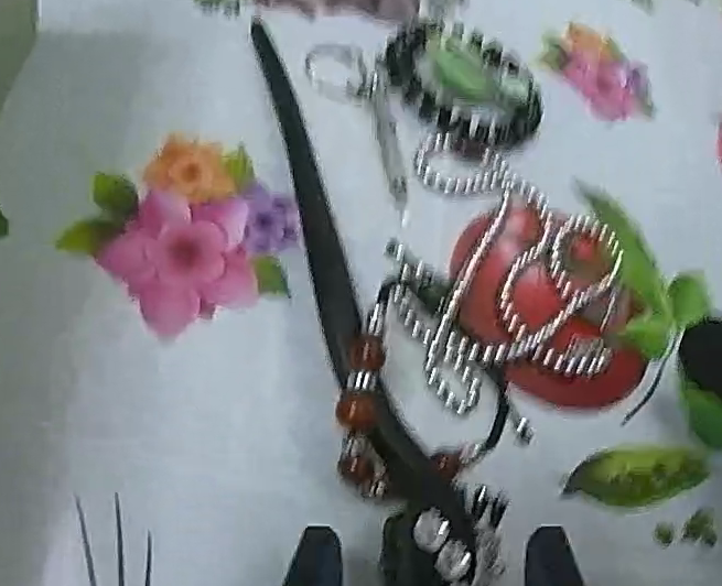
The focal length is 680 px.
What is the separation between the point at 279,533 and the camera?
137mm

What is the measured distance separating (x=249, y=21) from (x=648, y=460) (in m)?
0.180

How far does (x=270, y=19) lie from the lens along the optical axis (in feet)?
0.675

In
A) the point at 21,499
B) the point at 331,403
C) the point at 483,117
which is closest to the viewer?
the point at 21,499

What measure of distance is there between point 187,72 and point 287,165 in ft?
0.144

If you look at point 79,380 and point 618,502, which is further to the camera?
point 618,502

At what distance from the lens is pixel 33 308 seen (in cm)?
14.4

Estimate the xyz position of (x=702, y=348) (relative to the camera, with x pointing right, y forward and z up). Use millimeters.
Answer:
(78, 142, -11)

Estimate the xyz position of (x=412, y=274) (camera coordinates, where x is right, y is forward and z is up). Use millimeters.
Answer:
(13, 178, 5)

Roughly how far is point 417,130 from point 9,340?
0.424ft

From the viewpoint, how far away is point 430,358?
168 mm

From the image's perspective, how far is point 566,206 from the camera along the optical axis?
0.210m

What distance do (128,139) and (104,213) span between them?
0.024 m

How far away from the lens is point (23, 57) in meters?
0.174

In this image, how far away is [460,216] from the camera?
193 millimetres

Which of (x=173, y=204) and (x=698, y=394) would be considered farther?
(x=698, y=394)

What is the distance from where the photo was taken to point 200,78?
7.36 inches
